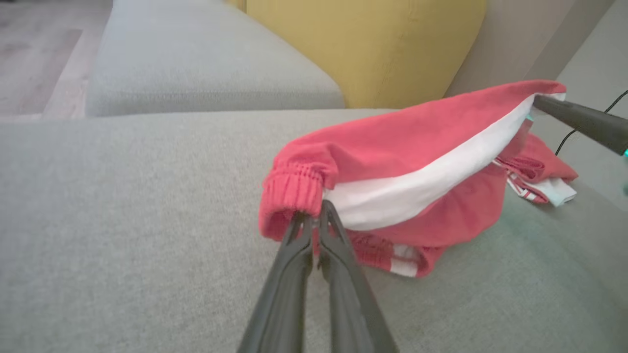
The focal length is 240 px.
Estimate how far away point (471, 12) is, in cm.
55.9
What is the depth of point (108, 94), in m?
0.40
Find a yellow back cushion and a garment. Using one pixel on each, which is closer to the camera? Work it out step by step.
Yellow back cushion: at (389, 45), depth ~ 55.7 cm
Garment: at (398, 164), depth ~ 14.5 cm
Compare the depths: 14.5 < 55.7
Closer: garment
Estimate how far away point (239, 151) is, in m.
0.26
